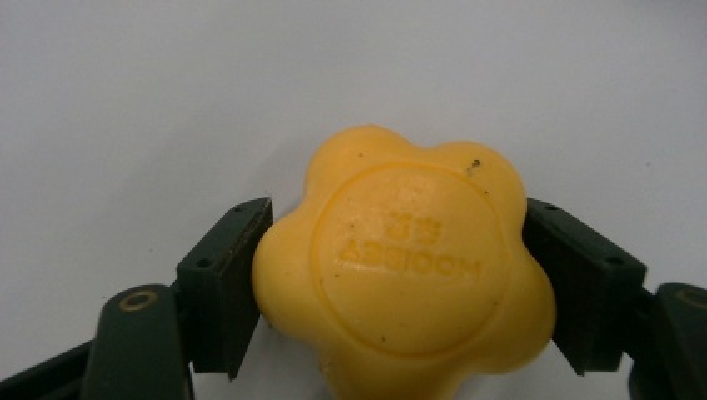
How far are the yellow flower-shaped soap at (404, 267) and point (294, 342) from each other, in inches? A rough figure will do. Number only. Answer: 2
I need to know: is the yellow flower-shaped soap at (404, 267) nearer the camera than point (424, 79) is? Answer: Yes
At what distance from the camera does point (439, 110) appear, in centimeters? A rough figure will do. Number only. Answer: 12
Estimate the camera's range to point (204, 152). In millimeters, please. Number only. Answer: 114
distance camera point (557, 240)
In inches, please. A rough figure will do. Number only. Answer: 3
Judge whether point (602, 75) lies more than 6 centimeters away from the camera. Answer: Yes
